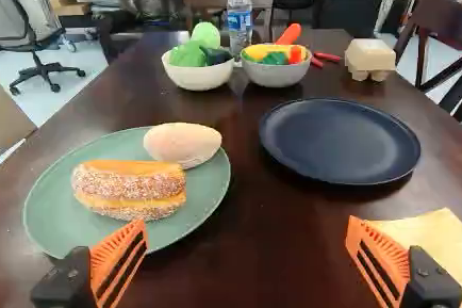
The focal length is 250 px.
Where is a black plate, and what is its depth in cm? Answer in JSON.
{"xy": [333, 140], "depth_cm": 42.5}
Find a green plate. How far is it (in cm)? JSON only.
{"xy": [59, 223], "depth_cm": 29.6}
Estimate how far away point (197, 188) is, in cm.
34.0
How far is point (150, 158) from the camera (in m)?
0.395
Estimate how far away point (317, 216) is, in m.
0.309
